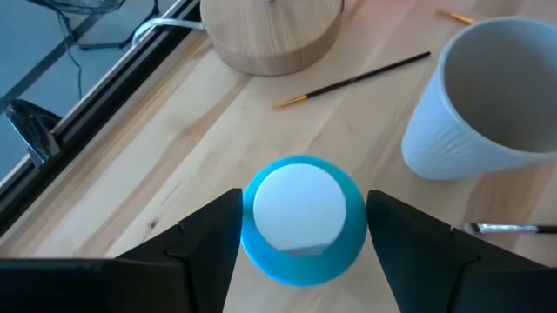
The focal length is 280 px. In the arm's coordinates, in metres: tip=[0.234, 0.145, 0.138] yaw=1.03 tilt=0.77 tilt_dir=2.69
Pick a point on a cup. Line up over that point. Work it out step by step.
Cup: pixel (490, 52)
Going straight down, the gripper lands at: (306, 208)
Error right in the picture ≈ 0.116 m
Error up in the picture ≈ 0.101 m
Picture right, in the arm's axes = (cos(yaw), sin(yaw)) = (cos(1.03), sin(1.03)) = (0.515, 0.857)
Picture up, in the arm's axes = (-sin(yaw), cos(yaw)) = (-0.857, 0.515)
Move = error right × picture right + error up × picture up = 0.116 × (0.515, 0.857) + 0.101 × (-0.857, 0.515) = (-0.027, 0.151) m
Goal = tip + move = (0.234, 0.145) + (-0.027, 0.151) = (0.207, 0.296) m
Length of the move = √((-0.027)² + 0.151²) = 0.153 m
Lined up to begin with (within 0.02 m)? 0.153 ≥ 0.02, so no
